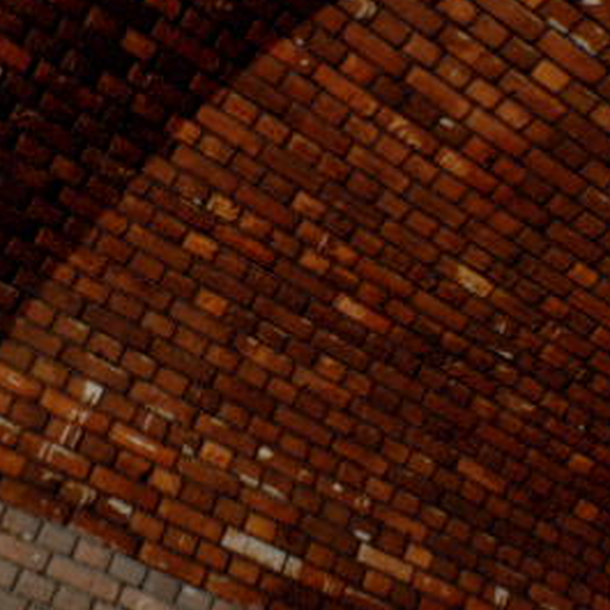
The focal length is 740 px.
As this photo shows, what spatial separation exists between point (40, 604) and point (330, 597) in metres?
1.26

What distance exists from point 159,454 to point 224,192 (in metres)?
1.11

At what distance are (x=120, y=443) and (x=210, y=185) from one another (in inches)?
43.8

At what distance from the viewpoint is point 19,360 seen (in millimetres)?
2727

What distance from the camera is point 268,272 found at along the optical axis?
3174mm

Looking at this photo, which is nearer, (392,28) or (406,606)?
(392,28)

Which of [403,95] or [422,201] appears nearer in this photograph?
[403,95]

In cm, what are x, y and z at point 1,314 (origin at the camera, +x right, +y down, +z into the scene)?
(-118, 4, 270)

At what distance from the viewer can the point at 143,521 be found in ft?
9.58

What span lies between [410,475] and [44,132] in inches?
87.6

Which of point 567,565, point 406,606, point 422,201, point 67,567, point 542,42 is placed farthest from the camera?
point 567,565

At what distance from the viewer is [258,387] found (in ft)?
10.5

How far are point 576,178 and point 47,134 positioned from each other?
2.20 metres

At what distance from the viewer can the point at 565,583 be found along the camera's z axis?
12.9 ft

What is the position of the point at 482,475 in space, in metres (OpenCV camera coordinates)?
(0.79, 0.79, 3.73)

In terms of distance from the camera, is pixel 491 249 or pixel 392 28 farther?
pixel 491 249

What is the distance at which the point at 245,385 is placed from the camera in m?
3.18

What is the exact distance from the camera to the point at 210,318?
3102mm

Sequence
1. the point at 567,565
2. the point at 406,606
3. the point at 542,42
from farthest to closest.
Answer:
the point at 567,565, the point at 406,606, the point at 542,42

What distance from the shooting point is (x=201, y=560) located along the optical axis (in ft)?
9.92

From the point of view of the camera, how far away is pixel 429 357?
3530 mm

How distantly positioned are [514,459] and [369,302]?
1100 mm

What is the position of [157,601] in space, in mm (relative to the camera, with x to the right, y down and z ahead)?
(-598, 1176, 2908)
